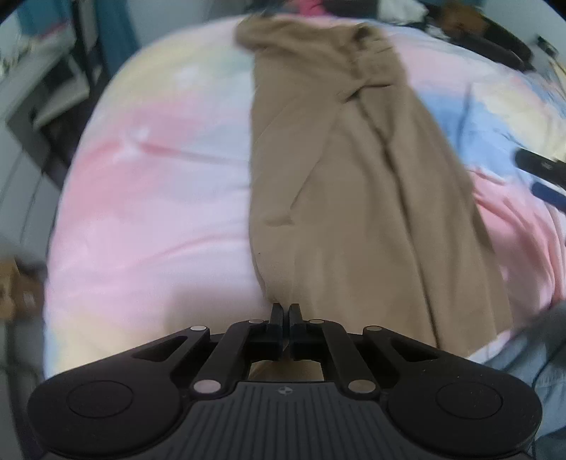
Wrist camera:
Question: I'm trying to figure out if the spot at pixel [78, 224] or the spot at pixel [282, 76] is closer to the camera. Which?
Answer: the spot at pixel [78, 224]

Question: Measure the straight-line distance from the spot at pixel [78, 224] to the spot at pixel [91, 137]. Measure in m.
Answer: 0.173 m

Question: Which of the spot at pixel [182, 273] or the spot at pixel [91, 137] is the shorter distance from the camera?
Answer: the spot at pixel [182, 273]

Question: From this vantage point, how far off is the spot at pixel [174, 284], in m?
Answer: 0.204 m

